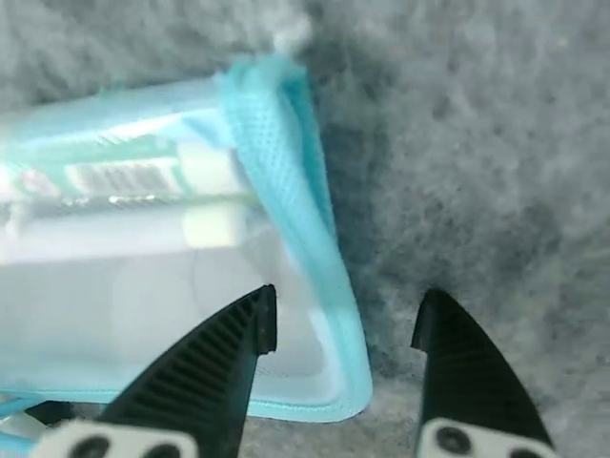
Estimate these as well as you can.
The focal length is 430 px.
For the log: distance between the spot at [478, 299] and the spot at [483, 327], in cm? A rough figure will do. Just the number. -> 1
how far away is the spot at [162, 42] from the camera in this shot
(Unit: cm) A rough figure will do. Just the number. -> 9
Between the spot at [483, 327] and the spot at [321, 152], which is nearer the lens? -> spot at [321, 152]
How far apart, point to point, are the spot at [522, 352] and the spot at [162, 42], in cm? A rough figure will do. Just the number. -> 12
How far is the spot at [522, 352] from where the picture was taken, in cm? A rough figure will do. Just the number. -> 12
